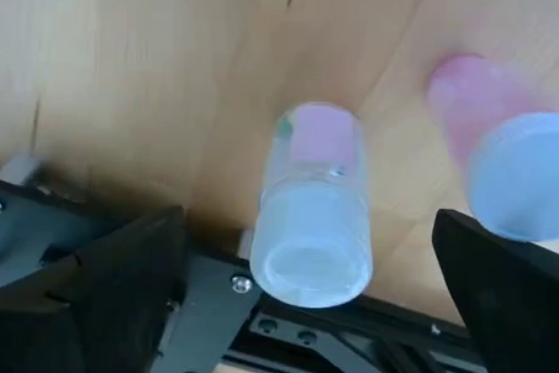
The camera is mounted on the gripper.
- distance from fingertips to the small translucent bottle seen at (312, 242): 14 mm
